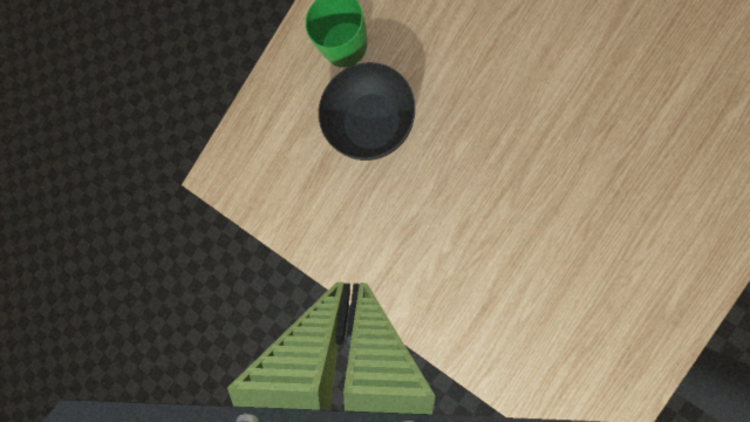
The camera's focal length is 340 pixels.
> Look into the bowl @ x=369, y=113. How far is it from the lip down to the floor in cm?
3.8
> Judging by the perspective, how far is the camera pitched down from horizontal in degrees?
80
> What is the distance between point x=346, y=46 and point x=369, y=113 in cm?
8.0
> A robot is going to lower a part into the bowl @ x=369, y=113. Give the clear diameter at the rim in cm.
10.9
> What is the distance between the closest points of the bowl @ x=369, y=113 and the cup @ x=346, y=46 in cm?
2.1
